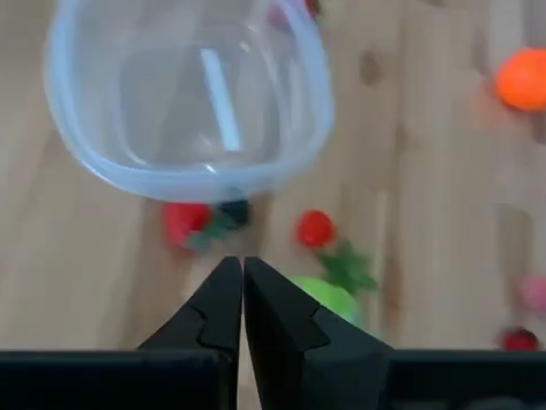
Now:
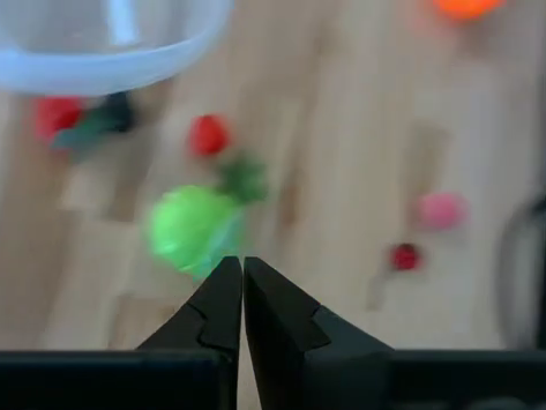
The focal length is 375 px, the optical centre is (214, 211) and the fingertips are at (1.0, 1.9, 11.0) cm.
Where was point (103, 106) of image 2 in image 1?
[221, 208]
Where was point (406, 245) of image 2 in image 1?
[517, 330]
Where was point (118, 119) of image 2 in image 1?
[233, 219]
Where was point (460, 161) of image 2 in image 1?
out of view
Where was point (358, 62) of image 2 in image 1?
[436, 157]
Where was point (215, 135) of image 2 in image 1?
[321, 228]
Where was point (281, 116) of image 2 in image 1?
[374, 208]
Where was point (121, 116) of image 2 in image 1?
[237, 216]
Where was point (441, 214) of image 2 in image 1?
out of view
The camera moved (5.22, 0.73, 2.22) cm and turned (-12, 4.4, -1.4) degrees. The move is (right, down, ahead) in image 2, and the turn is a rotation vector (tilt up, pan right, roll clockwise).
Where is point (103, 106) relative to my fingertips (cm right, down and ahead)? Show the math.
In image 1: (221, 208)
Lens distortion: small
Corrected for the turn = (221, 208) rotated by (12, -4.4, 1.4) degrees = (193, 128)
Shift in x = 193 - 103 = 90 px
Pixels from centre = 193 - 214 = -21 px
Depth = (focal length × move right - pixels from centre × move ahead) / shift = (375 × 5.22 - (-21) × 2.22) / 90 = (1957.5 - (-46.62)) / 90 = 2004.12 / 90 = 22.3 cm
Right of the camera = (x - centre x) × depth / focal length = (103 - 214) × 22.3 / 375 = -6.6 cm
Down from the camera = (y - centre y) × depth / focal length = (106 - 211) × 22.3 / 375 = -6.2 cm
Offset = (right, down, depth) - fingertips = (-6.6, -6.2, 22.3) - (1.0, 1.9, 11.0) = (-7.6, -8.1, 11.3) cm
Would closing now pinch that exact spot? no
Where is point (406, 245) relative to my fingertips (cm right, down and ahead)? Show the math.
In image 1: (517, 330)
Lens distortion: small
Corrected for the turn = (517, 330) rotated by (12, -4.4, 1.4) degrees = (459, 250)
Shift in x = 459 - 406 = 53 px
Pixels from centre = 459 - 214 = 245 px
Depth = (focal length × move right - pixels from centre × move ahead) / shift = (375 × 5.22 - 245 × 2.22) / 53 = (1957.5 - 543.9) / 53 = 1413.6 / 53 = 26.7 cm
Right of the camera ≈ 13.8 cm
Down from the camera ≈ 2.4 cm
Offset = (right, down, depth) - fingertips = (13.8, 2.4, 26.7) - (1.0, 1.9, 11.0) = (12.8, 0.5, 15.7) cm
Would closing now pinch that exact spot? no
